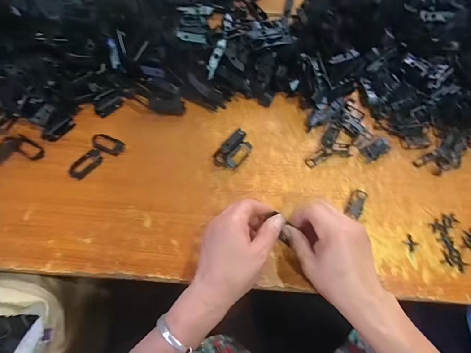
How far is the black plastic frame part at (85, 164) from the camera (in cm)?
39.0
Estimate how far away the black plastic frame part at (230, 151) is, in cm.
40.4
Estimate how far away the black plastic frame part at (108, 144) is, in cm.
41.2
